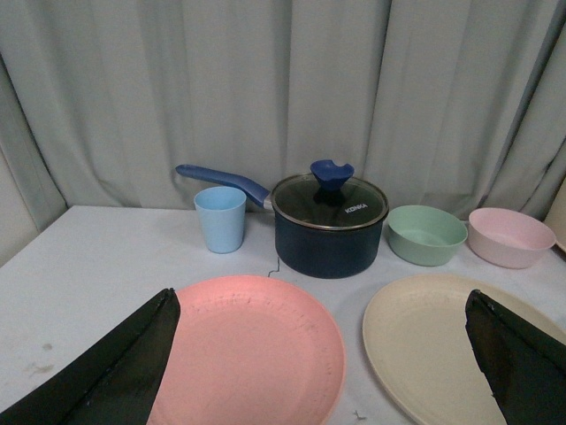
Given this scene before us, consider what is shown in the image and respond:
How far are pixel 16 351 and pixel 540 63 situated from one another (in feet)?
2.497

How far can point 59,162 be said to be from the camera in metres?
0.592

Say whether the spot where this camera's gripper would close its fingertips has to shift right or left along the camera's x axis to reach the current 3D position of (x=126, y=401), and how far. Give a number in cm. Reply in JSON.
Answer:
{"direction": "left", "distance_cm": 4.2}

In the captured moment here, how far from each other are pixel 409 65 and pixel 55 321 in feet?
1.851

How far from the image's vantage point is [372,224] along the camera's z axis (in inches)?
18.35

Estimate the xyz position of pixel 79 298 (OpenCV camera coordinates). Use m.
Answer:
(-0.271, 0.108, 0.465)

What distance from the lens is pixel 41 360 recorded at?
38.1 cm

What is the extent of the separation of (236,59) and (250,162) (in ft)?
0.519

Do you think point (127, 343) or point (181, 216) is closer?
point (127, 343)

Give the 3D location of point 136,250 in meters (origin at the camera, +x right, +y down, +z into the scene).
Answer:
(-0.232, 0.051, 0.559)

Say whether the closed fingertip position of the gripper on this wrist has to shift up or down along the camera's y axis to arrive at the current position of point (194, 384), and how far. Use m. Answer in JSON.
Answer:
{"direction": "down", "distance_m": 0.147}

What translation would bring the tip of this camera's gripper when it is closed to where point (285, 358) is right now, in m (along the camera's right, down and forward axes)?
(-0.006, 0.130, 0.279)

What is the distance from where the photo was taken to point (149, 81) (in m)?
0.499

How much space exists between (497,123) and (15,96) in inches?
28.64

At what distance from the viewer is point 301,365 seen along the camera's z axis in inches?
14.69

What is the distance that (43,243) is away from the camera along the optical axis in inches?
22.51

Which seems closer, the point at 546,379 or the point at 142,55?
the point at 546,379

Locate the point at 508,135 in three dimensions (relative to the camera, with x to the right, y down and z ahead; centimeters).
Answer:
(35.3, -12.9, 54.6)

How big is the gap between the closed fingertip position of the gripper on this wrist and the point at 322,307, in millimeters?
315

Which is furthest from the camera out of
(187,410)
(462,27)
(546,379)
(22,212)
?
(22,212)

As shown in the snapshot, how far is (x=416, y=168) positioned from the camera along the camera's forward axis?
57.4cm

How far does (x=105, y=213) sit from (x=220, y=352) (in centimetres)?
40.5

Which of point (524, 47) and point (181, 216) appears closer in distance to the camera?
point (524, 47)

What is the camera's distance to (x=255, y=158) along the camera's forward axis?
1.878ft

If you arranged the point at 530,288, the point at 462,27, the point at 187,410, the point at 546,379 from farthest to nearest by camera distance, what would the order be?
the point at 530,288 → the point at 462,27 → the point at 187,410 → the point at 546,379

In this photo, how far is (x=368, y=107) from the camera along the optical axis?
0.518m
